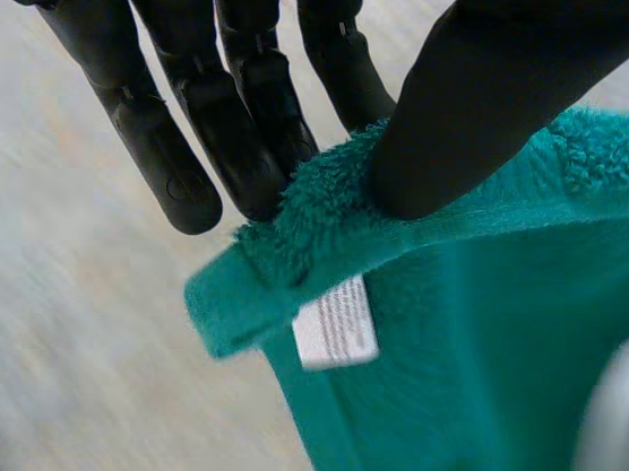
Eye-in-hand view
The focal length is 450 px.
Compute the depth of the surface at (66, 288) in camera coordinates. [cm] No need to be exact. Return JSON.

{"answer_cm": 50}

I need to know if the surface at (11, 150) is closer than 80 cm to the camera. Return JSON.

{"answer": true}

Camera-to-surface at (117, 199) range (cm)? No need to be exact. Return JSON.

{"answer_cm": 53}

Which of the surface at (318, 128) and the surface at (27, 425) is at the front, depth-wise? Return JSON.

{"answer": "surface at (27, 425)"}

